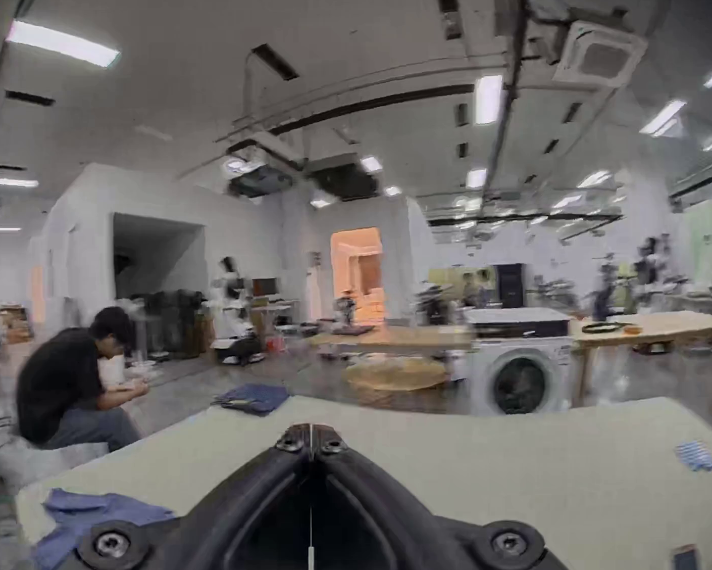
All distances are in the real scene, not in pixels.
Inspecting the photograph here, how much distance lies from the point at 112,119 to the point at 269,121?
12.399 feet

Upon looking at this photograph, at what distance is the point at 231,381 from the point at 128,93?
6017 millimetres

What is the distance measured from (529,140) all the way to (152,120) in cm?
981.8

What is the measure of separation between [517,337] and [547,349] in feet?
0.636

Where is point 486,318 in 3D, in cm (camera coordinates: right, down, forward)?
(74.8, 18.0, 154.0)

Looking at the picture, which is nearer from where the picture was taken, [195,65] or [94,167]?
[94,167]

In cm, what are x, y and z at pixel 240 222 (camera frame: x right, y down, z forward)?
(-238.9, -134.0, 559.2)

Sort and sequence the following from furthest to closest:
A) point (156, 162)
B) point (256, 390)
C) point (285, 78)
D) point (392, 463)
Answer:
point (156, 162), point (285, 78), point (256, 390), point (392, 463)

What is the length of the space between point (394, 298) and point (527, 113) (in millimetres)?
5926

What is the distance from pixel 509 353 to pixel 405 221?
5360 mm

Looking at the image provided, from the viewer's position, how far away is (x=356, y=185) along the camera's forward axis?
19.726 ft

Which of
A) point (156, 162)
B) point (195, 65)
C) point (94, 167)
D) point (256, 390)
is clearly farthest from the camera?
point (156, 162)

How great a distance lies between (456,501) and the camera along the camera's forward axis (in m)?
0.526

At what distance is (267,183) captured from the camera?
19.090ft

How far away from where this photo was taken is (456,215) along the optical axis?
26.838ft

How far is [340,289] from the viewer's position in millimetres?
6950

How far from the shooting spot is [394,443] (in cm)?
82.2

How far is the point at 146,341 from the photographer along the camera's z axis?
379.2cm

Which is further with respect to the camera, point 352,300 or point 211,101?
point 211,101

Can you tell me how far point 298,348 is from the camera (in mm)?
4784

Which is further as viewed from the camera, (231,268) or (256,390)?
(231,268)

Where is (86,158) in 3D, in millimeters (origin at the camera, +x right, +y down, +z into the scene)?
(-6972, -3623, 4818)

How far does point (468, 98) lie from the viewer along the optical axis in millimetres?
5551
